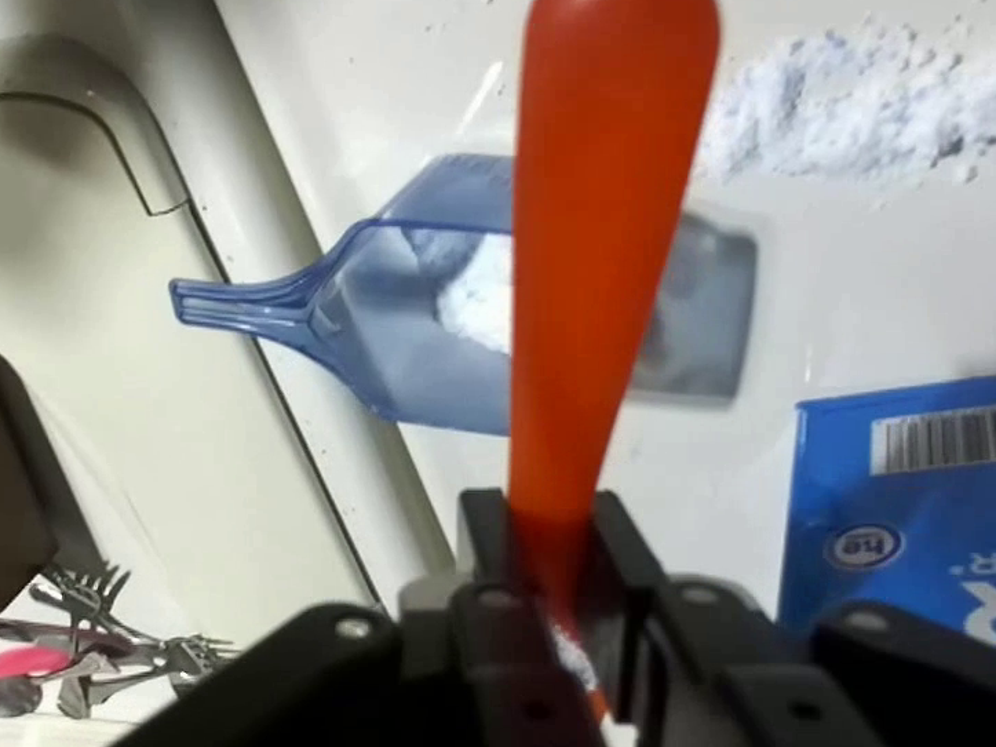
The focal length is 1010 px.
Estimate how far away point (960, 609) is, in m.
0.235
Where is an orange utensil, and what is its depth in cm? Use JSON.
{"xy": [623, 15], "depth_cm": 9.1}
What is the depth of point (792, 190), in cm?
29.0
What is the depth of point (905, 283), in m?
0.295
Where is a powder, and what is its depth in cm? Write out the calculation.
Position in the image: (861, 105)
Edges: (881, 181), (884, 27)
Apparent span = √((884 - 881)² + (181 - 27)²) = 154 px
Actual span ≈ 4.1 cm
Depth = focal length · actual span / apparent span = 1010 · 4.1 / 154 = 26.9 cm
